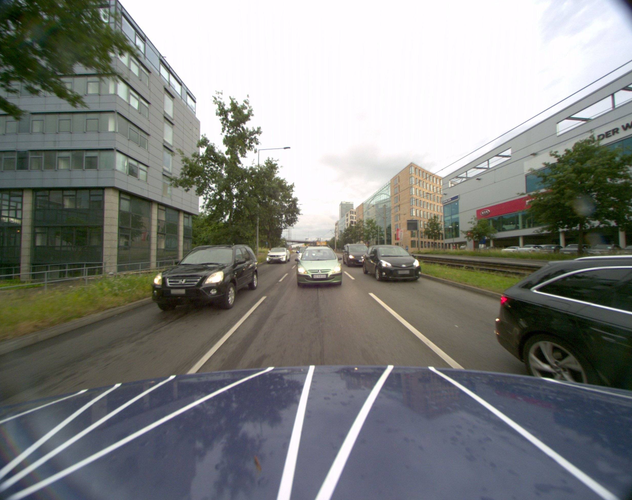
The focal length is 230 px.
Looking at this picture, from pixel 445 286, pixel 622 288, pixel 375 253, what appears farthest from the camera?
pixel 375 253

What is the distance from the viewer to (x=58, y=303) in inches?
237

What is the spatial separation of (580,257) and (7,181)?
173 ft

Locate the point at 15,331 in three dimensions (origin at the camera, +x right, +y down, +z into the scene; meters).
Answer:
(-5.57, 1.50, 4.21)

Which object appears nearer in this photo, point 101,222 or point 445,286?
point 445,286

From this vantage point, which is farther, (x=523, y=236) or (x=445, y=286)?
(x=523, y=236)

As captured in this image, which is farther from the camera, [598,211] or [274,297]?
[598,211]

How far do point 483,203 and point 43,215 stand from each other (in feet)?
210

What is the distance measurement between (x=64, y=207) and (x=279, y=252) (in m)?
19.7

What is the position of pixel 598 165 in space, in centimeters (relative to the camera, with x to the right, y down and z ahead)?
(2349, -698, 1966)

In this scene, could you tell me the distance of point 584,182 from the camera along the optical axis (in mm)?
20907

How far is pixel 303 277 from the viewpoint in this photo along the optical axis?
27.5 feet

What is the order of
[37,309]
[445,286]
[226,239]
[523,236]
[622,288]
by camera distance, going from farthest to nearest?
[523,236] → [226,239] → [445,286] → [37,309] → [622,288]

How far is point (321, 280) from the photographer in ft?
27.1

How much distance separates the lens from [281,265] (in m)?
19.8

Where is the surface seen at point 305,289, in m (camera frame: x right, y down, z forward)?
(-0.40, 1.51, 8.91)

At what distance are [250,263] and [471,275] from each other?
941 centimetres

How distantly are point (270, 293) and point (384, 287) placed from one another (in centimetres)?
427

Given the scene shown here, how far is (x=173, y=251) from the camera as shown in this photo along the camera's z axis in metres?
29.0

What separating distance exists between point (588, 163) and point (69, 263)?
45.3 meters

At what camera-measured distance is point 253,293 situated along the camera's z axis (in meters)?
8.41

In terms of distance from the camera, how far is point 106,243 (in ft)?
66.3

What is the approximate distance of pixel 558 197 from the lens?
21.9 m
